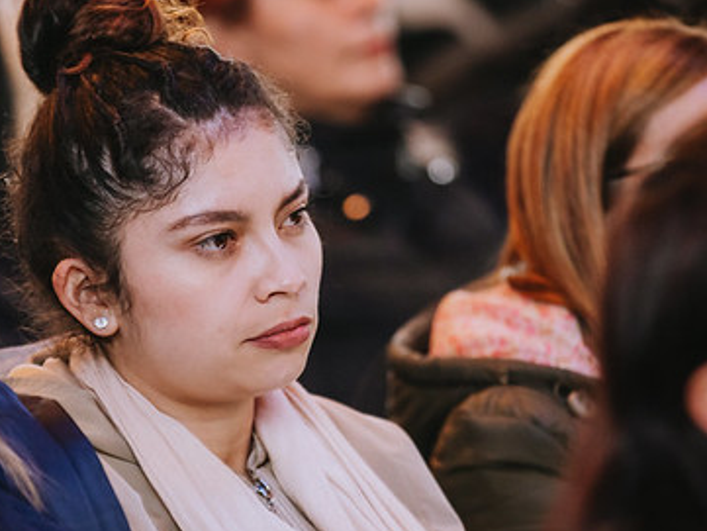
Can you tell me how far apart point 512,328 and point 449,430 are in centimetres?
22

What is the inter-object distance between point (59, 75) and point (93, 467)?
604mm

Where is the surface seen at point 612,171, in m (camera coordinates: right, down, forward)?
(0.40, -0.15, 5.96)

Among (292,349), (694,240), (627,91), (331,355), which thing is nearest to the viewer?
(694,240)

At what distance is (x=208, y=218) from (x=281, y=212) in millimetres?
131

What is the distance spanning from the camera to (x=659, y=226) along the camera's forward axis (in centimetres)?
343

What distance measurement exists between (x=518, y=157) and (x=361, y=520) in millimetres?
1182

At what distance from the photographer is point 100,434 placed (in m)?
4.89

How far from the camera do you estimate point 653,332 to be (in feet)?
11.3

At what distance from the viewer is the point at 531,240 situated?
6.03 m

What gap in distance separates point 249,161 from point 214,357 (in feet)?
0.88

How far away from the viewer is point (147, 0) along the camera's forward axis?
16.7 ft

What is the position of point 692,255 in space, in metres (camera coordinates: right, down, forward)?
(0.30, -0.01, 3.40)

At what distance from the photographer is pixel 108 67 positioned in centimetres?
496

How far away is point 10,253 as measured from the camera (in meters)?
5.40

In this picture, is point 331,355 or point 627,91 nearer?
point 627,91

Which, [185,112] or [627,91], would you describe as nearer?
[185,112]

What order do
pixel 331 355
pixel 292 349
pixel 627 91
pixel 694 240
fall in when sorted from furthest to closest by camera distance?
pixel 331 355, pixel 627 91, pixel 292 349, pixel 694 240

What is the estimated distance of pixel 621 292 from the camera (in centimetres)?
346

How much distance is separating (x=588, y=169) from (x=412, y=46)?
539 centimetres

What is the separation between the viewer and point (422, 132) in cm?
860

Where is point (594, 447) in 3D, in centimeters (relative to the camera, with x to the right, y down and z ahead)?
(23, 17, 361)

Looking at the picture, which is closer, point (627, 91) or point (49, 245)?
point (49, 245)
